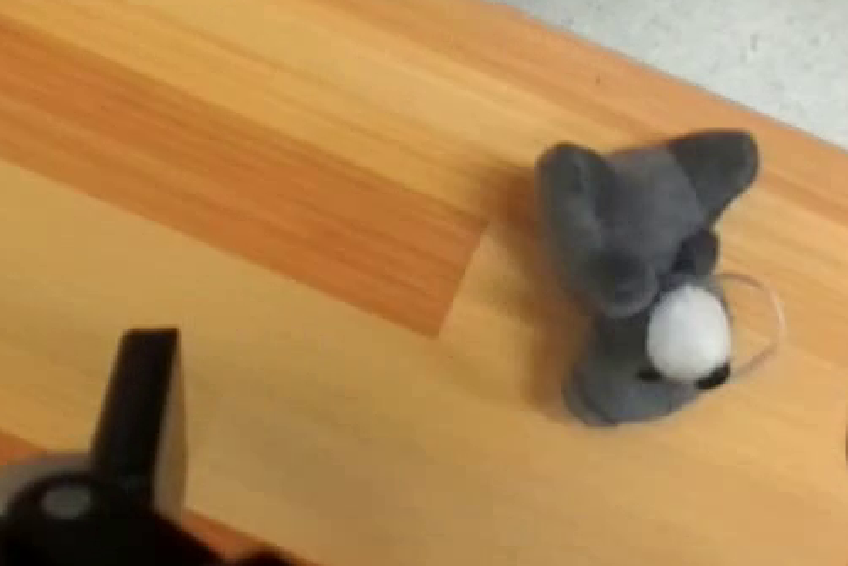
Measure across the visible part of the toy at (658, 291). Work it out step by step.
Physical span ≈ 5.9 cm
Edge pixels: (646, 147), (669, 413)
Span in pixels = √((669 - 646)² + (413 - 147)²) = 267 px
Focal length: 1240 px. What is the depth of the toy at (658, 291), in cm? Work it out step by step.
Depth = focal length × physical span / span in pixels = 1240 × 5.9 / 267 = 27.4 cm
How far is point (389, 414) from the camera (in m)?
0.29
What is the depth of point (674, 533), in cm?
29.1
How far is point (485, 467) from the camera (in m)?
0.29
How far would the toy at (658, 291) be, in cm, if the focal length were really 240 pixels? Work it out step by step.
Depth = focal length × physical span / span in pixels = 240 × 5.9 / 267 = 5.3 cm
